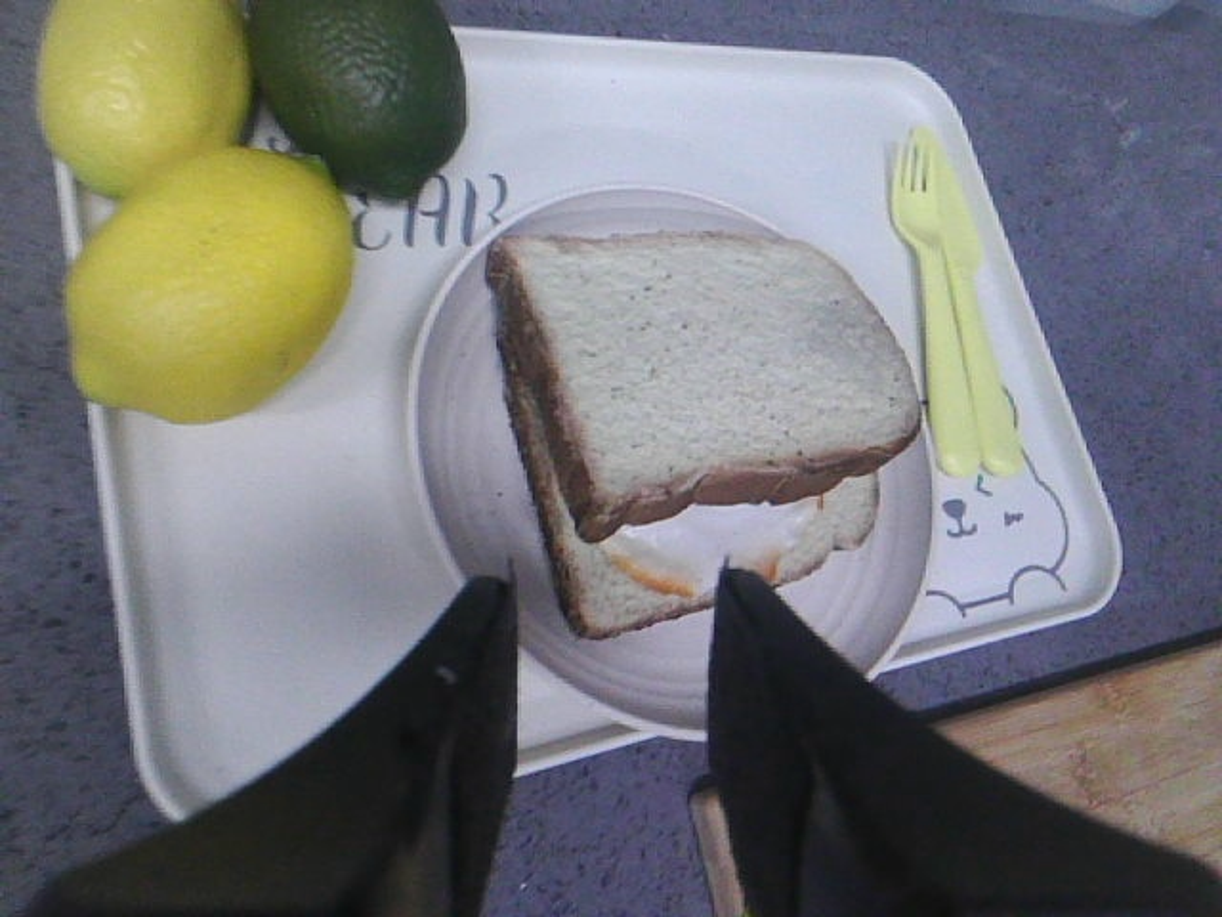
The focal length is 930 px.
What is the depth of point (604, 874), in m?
0.29
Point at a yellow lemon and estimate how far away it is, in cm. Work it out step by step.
Location: (210, 287)
Endpoints: (209, 153), (209, 421)
Span in the image = 421 − 153 = 268 px
True span ≈ 7.2 cm
Distance from the camera = focal length × true span ÷ span in the image = 930 × 7.2 ÷ 268 = 25.0 cm
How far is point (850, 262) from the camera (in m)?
0.41
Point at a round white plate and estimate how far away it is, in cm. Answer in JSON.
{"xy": [646, 677], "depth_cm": 30.9}
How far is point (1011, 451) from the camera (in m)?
0.40
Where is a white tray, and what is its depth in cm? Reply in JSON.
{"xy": [277, 568], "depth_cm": 28.1}
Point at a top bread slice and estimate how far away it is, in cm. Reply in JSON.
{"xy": [697, 367], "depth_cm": 30.3}
